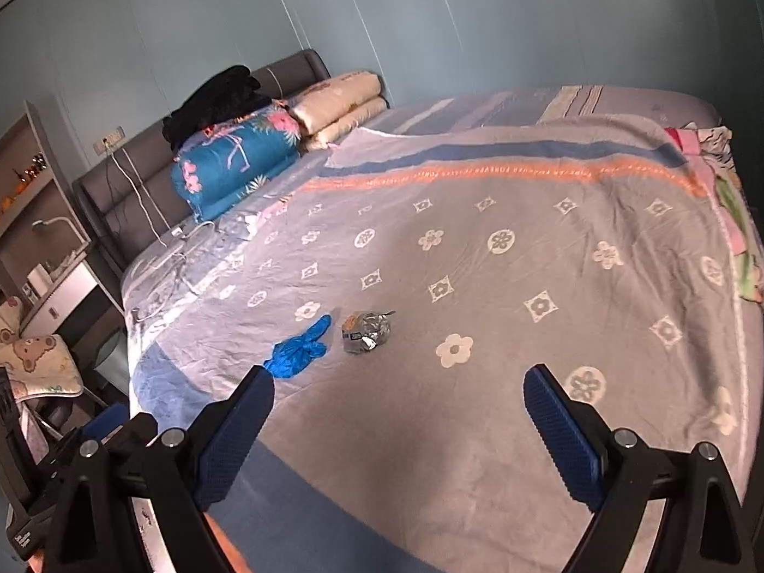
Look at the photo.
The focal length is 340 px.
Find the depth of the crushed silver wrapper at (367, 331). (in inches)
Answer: 16.4 inches.
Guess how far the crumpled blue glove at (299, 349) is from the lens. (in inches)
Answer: 18.0 inches.
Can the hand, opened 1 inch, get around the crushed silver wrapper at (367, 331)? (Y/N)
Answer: N.
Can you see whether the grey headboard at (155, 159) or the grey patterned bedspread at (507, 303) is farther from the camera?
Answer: The grey headboard.
